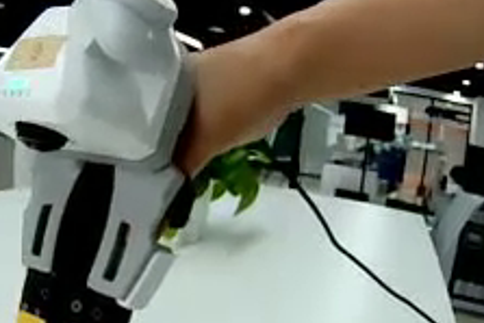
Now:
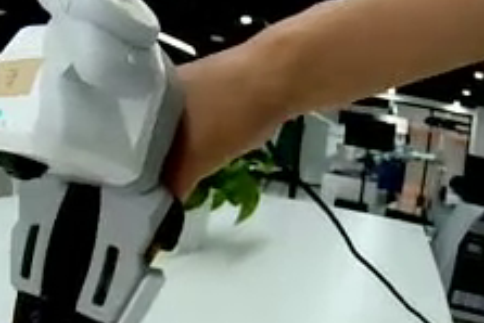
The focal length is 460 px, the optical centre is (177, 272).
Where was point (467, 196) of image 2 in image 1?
[468, 185]
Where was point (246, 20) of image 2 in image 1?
[245, 11]
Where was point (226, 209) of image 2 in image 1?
[226, 199]
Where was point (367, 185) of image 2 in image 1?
[368, 175]
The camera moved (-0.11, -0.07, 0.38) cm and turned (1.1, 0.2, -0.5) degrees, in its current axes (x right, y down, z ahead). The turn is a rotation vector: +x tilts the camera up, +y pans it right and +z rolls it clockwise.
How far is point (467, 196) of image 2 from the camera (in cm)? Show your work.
Match in image 1: (468, 185)
Lens distortion: too large to triangulate
Depth by eye ~ 303.7 cm
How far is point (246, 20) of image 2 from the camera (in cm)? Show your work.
Match in image 1: (245, 11)
Lens distortion: too large to triangulate
Depth by eye ~ 534.0 cm
